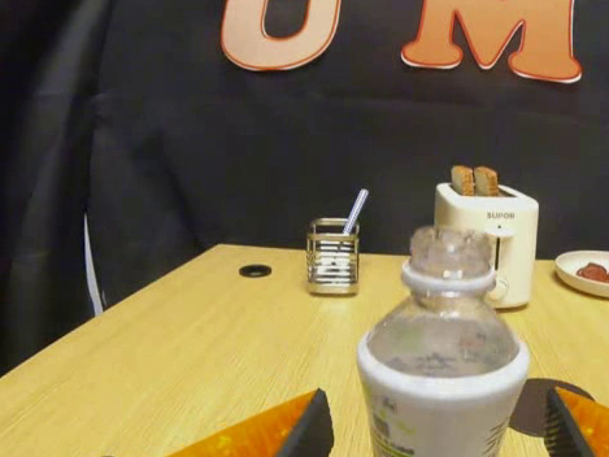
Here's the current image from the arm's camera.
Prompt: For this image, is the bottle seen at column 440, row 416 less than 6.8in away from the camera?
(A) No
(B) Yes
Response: (B) Yes

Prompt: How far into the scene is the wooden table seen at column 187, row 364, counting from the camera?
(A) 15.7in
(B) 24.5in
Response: (A) 15.7in

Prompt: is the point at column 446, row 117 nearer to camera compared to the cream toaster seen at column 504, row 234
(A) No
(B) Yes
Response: (A) No

